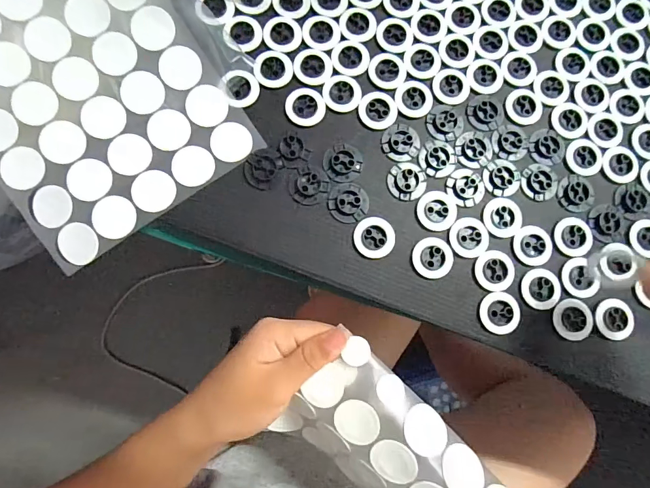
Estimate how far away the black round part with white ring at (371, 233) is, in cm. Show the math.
Edge pixels: (352, 237), (395, 237)
Real size ≈ 3.0 cm
Apparent size = 395 − 352 = 43 px
Focal length ≈ 400 px
Depth = focal length × real size ÷ apparent size = 400 × 3.0 ÷ 43 = 27.9 cm
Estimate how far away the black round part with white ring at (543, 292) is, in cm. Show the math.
Edge pixels: (540, 268), (540, 310)
Real size ≈ 2.9 cm
Apparent size = 310 − 268 = 42 px
Depth = focal length × real size ÷ apparent size = 400 × 2.9 ÷ 42 = 27.6 cm
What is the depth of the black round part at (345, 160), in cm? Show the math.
Edge pixels: (322, 163), (363, 163)
Real size ≈ 2.9 cm
Apparent size = 363 − 322 = 41 px
Depth = focal length × real size ÷ apparent size = 400 × 2.9 ÷ 41 = 28.3 cm
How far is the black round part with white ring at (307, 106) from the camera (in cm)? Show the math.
Edge pixels: (284, 107), (326, 107)
Real size ≈ 2.9 cm
Apparent size = 326 − 284 = 42 px
Depth = focal length × real size ÷ apparent size = 400 × 2.9 ÷ 42 = 27.6 cm
